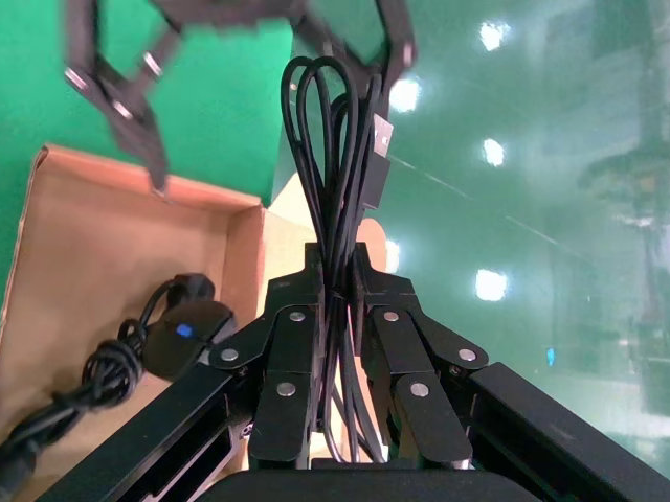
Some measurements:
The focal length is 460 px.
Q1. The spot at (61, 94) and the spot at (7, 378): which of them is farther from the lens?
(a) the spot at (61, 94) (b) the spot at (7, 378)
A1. (a) the spot at (61, 94)

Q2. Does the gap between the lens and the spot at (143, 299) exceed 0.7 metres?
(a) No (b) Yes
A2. (a) No

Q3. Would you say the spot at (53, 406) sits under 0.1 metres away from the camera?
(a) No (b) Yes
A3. (a) No

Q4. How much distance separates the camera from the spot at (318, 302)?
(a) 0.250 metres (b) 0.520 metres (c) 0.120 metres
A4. (c) 0.120 metres

